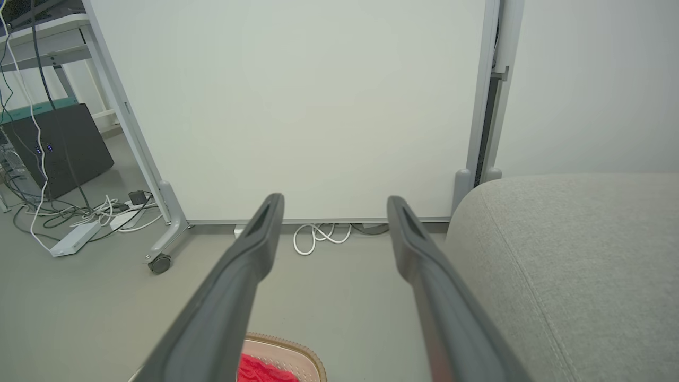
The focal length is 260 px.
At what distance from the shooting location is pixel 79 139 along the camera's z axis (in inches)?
64.95

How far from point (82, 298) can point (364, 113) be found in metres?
1.022

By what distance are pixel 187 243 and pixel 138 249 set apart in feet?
0.631

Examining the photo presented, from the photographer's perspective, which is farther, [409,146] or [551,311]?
[409,146]

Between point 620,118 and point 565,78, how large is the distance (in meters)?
0.185

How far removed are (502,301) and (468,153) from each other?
0.500m

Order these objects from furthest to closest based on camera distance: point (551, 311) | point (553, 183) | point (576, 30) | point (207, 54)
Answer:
point (207, 54) > point (576, 30) > point (553, 183) > point (551, 311)

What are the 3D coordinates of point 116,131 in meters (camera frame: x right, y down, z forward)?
(-2.407, -0.632, 2.734)

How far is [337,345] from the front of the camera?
0.573m

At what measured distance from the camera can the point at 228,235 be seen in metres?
0.973

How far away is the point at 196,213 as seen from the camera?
3.059 ft

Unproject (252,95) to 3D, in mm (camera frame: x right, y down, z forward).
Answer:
(-231, -255, 698)

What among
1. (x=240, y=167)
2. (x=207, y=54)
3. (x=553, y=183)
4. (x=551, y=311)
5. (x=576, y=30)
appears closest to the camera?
(x=551, y=311)

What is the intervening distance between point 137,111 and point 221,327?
0.951 metres

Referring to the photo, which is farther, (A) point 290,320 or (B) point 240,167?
(B) point 240,167

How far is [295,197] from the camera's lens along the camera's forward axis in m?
0.840

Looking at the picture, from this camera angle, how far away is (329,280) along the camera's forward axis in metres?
0.737

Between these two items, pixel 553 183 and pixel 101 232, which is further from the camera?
pixel 101 232

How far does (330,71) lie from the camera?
642 millimetres

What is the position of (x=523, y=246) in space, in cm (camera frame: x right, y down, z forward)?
(22.6, 7.0, 31.0)

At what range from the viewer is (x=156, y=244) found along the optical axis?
2.750 feet

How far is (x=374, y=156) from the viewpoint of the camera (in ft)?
2.419

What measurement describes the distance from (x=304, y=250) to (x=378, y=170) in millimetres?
360
